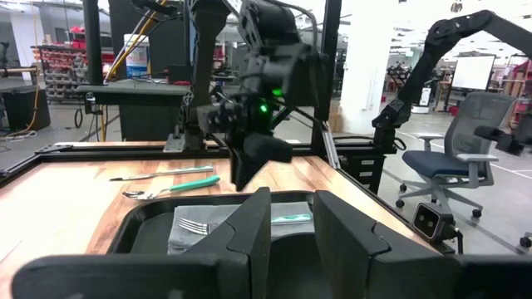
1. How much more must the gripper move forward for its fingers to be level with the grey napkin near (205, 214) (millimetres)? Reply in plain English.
The axial distance from the jaws to the grey napkin near (205, 214) is 280 mm.
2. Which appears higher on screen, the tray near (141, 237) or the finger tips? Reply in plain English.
The finger tips are higher in the shot.
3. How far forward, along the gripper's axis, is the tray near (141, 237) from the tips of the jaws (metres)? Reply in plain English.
To be level with the tray near (141, 237), the gripper must still advance 0.235 m.
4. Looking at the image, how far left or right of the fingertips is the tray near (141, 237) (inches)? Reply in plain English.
The side-to-side move that centers the gripper on the tray near (141, 237) is 7.9 in to the left.
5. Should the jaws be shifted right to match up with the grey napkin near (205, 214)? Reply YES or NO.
NO.
